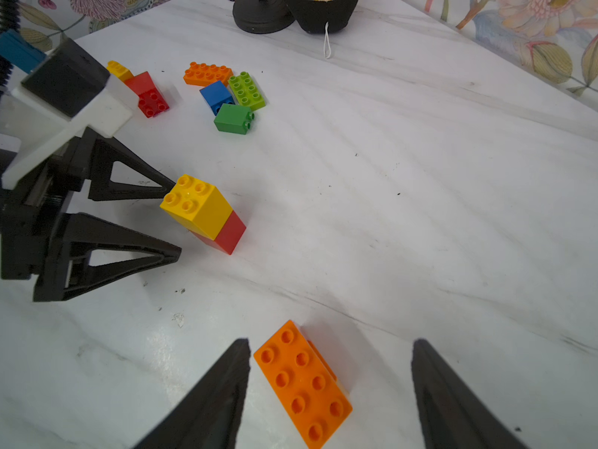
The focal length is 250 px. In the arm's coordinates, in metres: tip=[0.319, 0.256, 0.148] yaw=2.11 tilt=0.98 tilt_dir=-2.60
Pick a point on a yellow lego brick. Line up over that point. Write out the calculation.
Yellow lego brick: pixel (194, 201)
Where the gripper would land: (332, 364)
Gap right in the picture ≈ -0.107 m
Gap up in the picture ≈ 0.101 m
Picture right, in the arm's axes = (cos(yaw), sin(yaw)) = (cos(2.11), sin(2.11)) = (-0.513, 0.858)
Picture up, in the arm's axes = (-sin(yaw), cos(yaw)) = (-0.858, -0.513)
Move = gap right · picture right + gap up · picture up = -0.107 · (-0.513, 0.858) + 0.101 · (-0.858, -0.513) = (-0.032, -0.144) m
Goal = tip + move = (0.319, 0.256) + (-0.032, -0.144) = (0.287, 0.112) m
Distance to move = √((-0.032)² + (-0.144)²) = 0.148 m
Lined up already (within 0.02 m)? 0.148 ≥ 0.02, so no
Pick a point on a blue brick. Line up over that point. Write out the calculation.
Blue brick: pixel (216, 95)
Where the gripper would land: (332, 364)
Gap right in the picture ≈ -0.153 m
Gap up in the picture ≈ 0.290 m
Picture right, in the arm's axes = (cos(yaw), sin(yaw)) = (cos(2.11), sin(2.11)) = (-0.513, 0.858)
Picture up, in the arm's axes = (-sin(yaw), cos(yaw)) = (-0.858, -0.513)
Move = gap right · picture right + gap up · picture up = -0.153 · (-0.513, 0.858) + 0.290 · (-0.858, -0.513) = (-0.170, -0.280) m
Goal = tip + move = (0.319, 0.256) + (-0.170, -0.280) = (0.149, -0.024) m
Distance to move = √((-0.170)² + (-0.280)²) = 0.328 m
Lined up already (within 0.02 m)? 0.328 ≥ 0.02, so no
